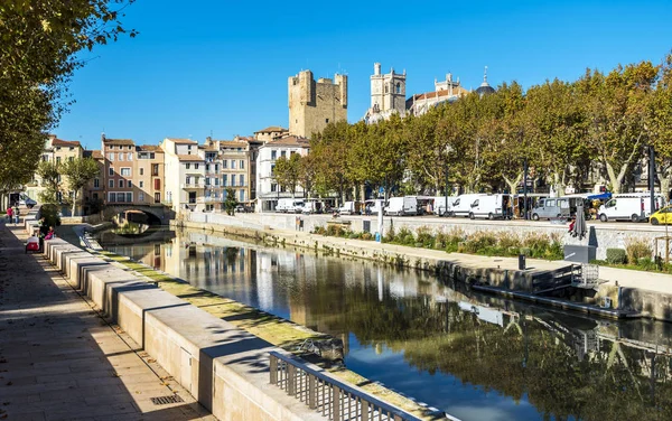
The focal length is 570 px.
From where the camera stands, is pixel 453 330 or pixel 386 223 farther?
pixel 386 223

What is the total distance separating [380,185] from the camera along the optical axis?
217 ft

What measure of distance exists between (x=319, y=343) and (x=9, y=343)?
249 inches

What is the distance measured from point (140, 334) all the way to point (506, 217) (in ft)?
120

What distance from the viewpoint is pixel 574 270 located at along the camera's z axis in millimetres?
23984

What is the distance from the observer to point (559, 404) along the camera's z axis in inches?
520

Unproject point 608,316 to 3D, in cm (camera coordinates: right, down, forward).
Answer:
(974, 378, 2031)

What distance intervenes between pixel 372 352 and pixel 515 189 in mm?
38363

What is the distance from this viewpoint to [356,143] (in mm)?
63062

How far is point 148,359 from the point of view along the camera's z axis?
9977 mm

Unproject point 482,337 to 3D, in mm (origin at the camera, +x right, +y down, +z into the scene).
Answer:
(4818, 4191, 18750)

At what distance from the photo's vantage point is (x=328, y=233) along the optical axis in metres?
51.9

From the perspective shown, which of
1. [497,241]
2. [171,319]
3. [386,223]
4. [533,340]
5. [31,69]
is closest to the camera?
[171,319]

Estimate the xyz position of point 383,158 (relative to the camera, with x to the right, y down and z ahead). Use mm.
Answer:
(4846, -5302, 57906)

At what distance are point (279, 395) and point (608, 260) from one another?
2468cm

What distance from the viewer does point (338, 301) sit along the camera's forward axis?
25.0m

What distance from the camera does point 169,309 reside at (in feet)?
36.5

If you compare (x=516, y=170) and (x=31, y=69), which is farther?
(x=516, y=170)

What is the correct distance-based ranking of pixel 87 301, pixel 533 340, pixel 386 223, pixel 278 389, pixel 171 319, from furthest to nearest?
pixel 386 223 > pixel 533 340 > pixel 87 301 > pixel 171 319 > pixel 278 389

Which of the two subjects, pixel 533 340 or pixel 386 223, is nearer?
pixel 533 340

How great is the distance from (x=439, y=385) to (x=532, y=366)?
328 centimetres

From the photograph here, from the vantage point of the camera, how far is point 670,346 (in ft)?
55.1

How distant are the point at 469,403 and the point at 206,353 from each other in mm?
7568
